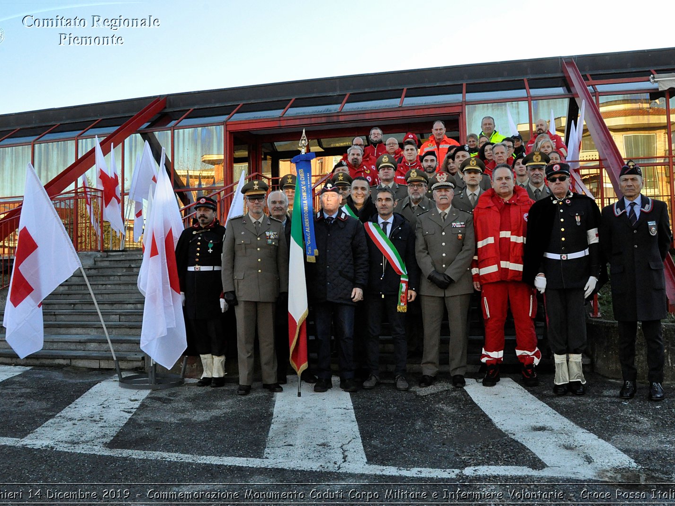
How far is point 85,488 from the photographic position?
126 inches

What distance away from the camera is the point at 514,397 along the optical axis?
4926mm

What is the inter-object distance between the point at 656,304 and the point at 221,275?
4214 millimetres

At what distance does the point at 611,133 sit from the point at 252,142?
8.75 metres

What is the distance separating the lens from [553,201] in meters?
5.29

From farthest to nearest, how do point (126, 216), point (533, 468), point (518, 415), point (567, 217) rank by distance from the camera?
point (126, 216), point (567, 217), point (518, 415), point (533, 468)

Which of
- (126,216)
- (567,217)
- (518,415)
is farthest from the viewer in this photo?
(126,216)

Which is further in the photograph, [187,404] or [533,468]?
[187,404]

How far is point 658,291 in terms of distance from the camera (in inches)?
189

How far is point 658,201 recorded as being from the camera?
194 inches

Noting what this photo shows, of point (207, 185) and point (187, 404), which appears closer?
point (187, 404)

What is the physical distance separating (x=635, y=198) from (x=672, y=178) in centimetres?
526

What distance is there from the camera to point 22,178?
49.7 feet

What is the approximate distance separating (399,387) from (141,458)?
2.54 m

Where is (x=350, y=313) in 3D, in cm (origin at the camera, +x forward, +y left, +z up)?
(555, -13, -61)

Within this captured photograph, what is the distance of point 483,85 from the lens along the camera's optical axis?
44.1ft

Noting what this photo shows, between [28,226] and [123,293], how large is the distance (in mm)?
3138

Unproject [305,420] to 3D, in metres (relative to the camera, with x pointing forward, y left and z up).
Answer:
(4.46, 0.26, -1.36)

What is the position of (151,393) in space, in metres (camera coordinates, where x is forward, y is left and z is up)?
(5.46, 1.85, -1.40)

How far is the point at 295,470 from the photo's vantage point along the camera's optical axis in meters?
3.40

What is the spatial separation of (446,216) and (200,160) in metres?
9.61

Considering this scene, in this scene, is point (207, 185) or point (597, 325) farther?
point (207, 185)

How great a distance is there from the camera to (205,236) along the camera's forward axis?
6081 mm
